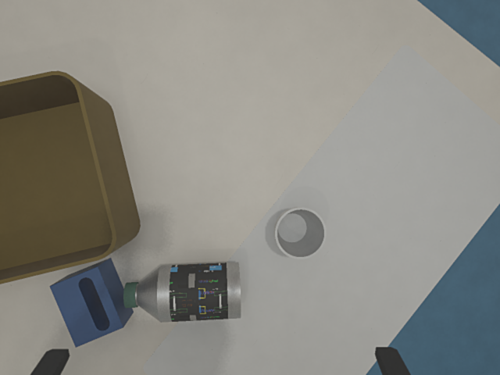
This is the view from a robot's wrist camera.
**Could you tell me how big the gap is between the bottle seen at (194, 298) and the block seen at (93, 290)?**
0.2 in

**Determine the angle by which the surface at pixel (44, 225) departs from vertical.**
90 degrees

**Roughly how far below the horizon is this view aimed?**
86 degrees

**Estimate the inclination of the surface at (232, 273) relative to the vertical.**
38 degrees

